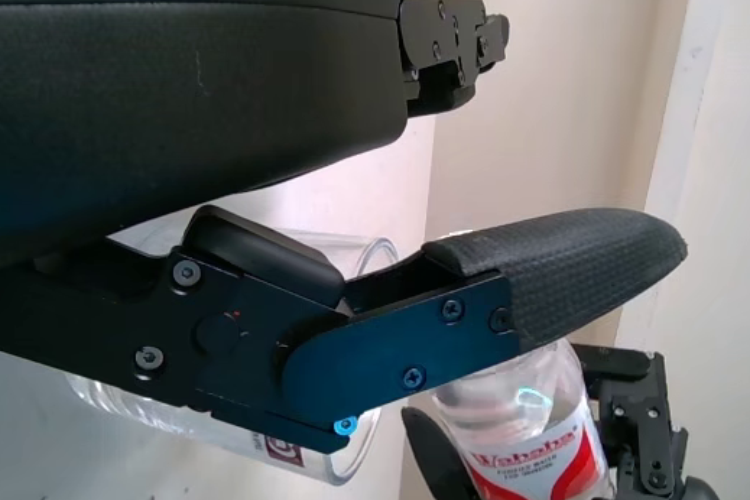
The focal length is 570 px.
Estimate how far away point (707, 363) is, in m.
0.696
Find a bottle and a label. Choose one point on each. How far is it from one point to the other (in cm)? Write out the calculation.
Bottle: pixel (519, 421), depth ~ 17.7 cm
Label: pixel (535, 474), depth ~ 19.3 cm
Gap in the image plane ~ 2.5 cm
Depth gap = 19.3 - 17.7 = 1.6 cm
Distance = sqrt(gap in the image plane**2 + depth gap**2) = sqrt(2.5**2 + 1.6**2) = 3.0 cm
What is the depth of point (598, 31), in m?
0.573
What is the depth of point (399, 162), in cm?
51.6
